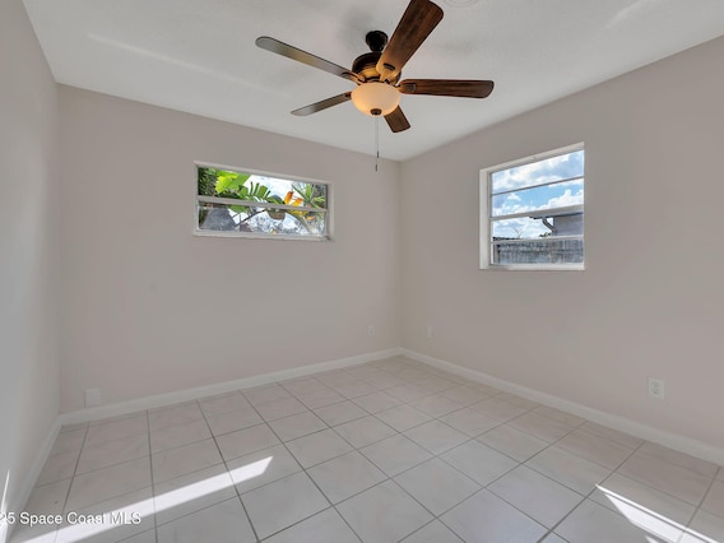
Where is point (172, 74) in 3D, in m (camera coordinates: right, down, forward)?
(-1.33, -1.39, 2.42)

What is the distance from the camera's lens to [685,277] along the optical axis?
6.65 feet

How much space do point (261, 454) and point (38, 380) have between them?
141 cm

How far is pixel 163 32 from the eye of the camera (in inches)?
78.3

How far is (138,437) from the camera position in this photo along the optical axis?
239 centimetres

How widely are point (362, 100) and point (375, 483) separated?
212 centimetres

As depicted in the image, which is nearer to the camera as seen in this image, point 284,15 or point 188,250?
point 284,15

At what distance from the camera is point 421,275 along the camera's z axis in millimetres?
4072

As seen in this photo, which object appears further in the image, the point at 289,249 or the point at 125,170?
the point at 289,249

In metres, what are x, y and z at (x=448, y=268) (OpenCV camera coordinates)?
(0.98, -0.04, 3.70)

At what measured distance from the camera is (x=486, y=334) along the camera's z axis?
3.30 m

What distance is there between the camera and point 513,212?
10.3 feet

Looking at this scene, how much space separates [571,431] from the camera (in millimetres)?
2335

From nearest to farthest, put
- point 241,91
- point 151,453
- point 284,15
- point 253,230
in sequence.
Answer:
1. point 284,15
2. point 151,453
3. point 241,91
4. point 253,230

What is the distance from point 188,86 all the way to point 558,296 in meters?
3.35

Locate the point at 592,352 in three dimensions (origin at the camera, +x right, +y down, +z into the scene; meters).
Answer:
(1.77, 0.62, 2.48)

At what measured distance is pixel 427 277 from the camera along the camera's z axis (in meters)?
3.98

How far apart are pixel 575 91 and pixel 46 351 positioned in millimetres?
4189

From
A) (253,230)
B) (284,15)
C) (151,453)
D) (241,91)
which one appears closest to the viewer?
(284,15)

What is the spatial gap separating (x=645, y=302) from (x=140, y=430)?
368 cm

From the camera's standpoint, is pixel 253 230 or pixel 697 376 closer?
pixel 697 376

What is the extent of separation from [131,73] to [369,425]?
3045mm

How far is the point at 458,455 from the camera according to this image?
6.82ft
